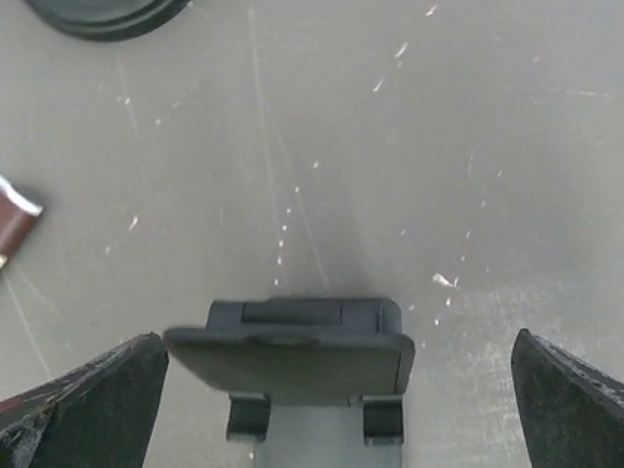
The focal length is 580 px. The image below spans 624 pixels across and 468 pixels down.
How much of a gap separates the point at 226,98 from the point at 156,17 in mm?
57

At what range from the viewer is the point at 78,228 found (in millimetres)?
311

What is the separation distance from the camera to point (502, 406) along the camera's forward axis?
0.270 m

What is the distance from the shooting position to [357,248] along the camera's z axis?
291 millimetres

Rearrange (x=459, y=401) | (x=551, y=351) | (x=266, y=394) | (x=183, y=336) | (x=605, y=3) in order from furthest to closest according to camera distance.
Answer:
(x=605, y=3)
(x=459, y=401)
(x=266, y=394)
(x=183, y=336)
(x=551, y=351)

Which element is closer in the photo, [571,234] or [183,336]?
[183,336]

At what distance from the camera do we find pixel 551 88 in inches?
11.56

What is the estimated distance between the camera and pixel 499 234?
284 millimetres

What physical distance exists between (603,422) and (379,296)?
7.59 inches

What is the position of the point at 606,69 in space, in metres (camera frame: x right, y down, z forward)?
(0.151, -0.085, 0.292)

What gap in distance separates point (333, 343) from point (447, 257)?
5.94 inches

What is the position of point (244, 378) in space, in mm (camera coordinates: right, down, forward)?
(-22, 46, 187)

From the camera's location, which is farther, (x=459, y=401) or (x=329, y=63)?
(x=329, y=63)

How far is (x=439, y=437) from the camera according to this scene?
0.889ft

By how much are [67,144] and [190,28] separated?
0.295 feet

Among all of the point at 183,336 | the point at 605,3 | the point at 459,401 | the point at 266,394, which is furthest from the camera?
the point at 605,3

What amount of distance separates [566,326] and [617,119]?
0.108 metres

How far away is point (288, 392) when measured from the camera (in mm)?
206

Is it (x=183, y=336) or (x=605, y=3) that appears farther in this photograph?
(x=605, y=3)

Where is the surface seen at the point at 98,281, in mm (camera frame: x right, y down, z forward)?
(-109, 25, 304)

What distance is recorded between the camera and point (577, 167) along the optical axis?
0.936 ft

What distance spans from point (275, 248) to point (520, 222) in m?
0.123

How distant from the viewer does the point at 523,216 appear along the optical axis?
0.284m
